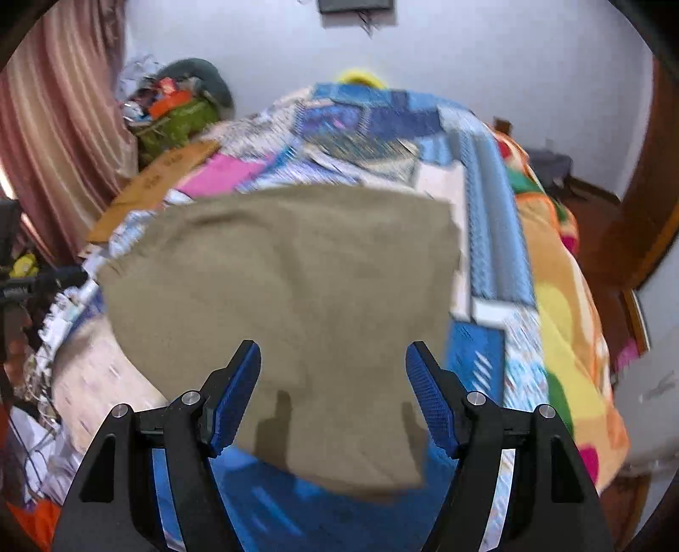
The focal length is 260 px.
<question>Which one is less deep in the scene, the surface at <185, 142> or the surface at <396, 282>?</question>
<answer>the surface at <396, 282></answer>
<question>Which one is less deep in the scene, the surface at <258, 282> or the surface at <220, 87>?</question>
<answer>the surface at <258, 282></answer>
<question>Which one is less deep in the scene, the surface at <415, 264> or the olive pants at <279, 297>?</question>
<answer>the olive pants at <279, 297></answer>
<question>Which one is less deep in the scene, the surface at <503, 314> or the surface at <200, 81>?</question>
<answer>the surface at <503, 314></answer>
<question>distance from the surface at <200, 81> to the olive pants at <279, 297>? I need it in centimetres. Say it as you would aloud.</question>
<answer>one hundred seventy-eight centimetres</answer>
